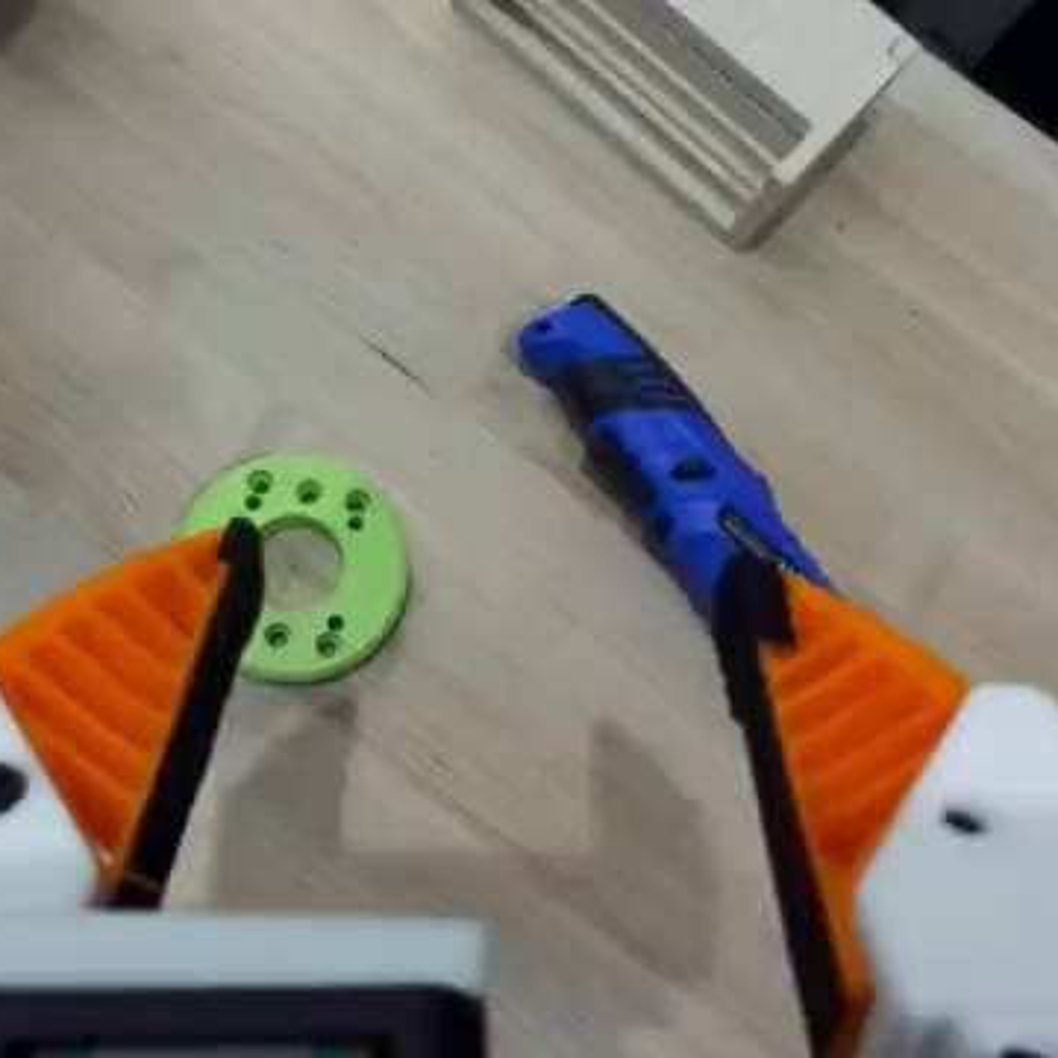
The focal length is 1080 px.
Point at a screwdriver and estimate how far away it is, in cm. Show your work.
Position in the image: (656, 468)
Opposite edges: (619, 495), (715, 427)
Size in pixels = sqrt((715 - 619)^2 + (495 - 427)^2) = 118 px
Real size ≈ 4.7 cm
Depth = focal length * real size / size in pixels = 1080 * 4.7 / 118 = 43.0 cm
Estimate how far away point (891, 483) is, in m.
0.480
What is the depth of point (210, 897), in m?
0.391
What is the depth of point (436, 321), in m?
0.468
